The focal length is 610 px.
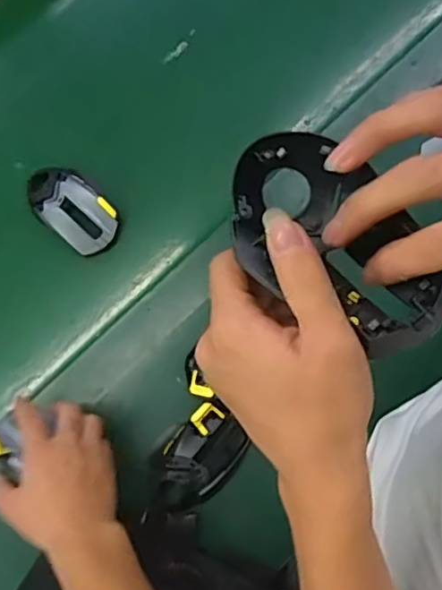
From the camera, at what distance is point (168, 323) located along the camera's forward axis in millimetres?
652

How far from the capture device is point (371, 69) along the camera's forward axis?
2.275ft

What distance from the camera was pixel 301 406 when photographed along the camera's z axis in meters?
0.265

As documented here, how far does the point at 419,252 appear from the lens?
0.857 ft

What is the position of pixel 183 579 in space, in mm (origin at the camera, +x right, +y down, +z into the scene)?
(-33, 264, 558)

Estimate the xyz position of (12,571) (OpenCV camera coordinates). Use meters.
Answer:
(-0.205, 0.276, 0.607)

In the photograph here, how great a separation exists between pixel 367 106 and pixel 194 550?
512 millimetres

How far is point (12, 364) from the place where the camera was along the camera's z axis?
0.872 meters

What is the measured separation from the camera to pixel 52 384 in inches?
24.79

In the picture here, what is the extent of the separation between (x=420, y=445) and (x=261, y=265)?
25.1 cm

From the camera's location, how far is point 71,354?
0.651 meters

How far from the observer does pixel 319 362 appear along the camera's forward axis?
0.256 metres

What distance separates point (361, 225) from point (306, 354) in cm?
6.3

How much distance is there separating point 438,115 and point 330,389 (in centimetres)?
12.3

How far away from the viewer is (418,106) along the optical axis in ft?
0.821

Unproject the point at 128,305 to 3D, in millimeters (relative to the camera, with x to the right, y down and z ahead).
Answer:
(-97, 13, 656)
